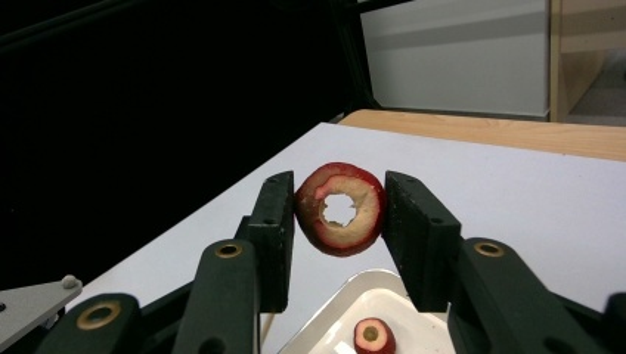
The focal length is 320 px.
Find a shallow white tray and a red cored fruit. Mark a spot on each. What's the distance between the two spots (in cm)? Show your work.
Shallow white tray: at (372, 297), depth ≈ 27.6 cm
Red cored fruit: at (337, 179), depth ≈ 8.0 cm
Difference across the image ≈ 11.3 cm
Depth difference = 27.6 − 8.0 = 19.6 cm
Distance = √(difference across the image² + depth difference²) = √(11.3² + 19.6²) = 22.6 cm
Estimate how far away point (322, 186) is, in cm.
8.1
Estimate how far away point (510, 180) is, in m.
0.332
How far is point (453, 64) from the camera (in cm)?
145.9
